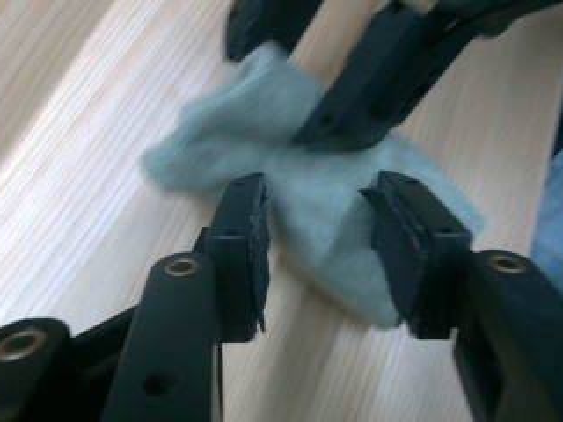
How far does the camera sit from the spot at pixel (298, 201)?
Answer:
Roughly 108 millimetres.
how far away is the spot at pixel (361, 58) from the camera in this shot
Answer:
That's 96 millimetres.
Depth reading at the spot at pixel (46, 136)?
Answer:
132 millimetres.
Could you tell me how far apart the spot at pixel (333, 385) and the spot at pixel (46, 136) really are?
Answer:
124 millimetres or so.
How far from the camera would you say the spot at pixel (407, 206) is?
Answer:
It's roughly 86 millimetres from the lens.
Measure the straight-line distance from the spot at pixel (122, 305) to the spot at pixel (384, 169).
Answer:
It's about 87 millimetres.
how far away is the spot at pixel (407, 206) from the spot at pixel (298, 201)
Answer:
Around 33 millimetres.
